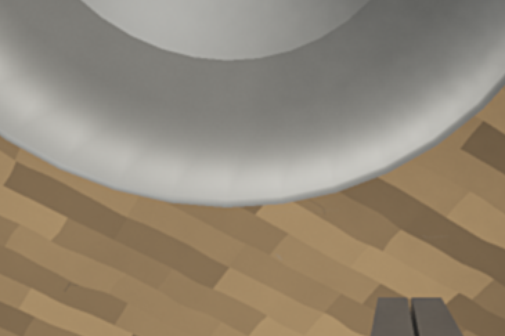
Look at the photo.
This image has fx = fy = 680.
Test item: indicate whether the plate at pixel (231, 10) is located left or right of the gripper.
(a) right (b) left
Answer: (b)
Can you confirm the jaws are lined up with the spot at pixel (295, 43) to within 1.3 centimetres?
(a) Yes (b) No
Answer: (b)
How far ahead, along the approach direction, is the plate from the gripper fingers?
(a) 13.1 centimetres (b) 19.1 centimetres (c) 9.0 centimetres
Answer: (a)
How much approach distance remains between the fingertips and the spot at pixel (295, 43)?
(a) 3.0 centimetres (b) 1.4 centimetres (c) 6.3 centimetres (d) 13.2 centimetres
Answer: (d)
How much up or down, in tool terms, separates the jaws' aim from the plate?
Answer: 0.5 centimetres up
